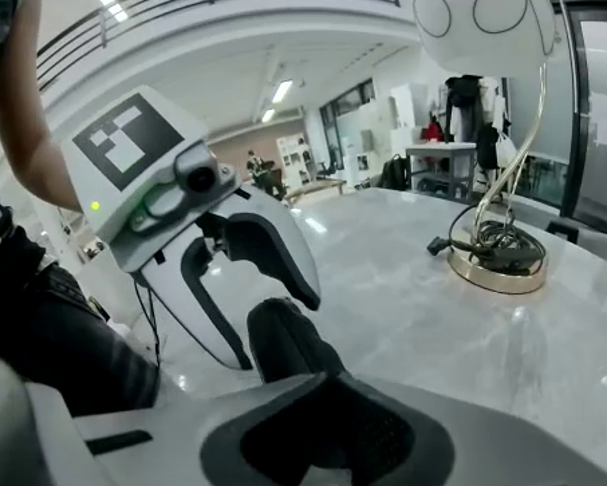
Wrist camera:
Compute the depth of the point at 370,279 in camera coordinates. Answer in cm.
26.3
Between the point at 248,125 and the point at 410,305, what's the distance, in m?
5.996
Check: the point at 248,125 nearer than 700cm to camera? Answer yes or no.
yes
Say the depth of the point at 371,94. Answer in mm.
3646
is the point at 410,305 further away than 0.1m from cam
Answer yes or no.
yes
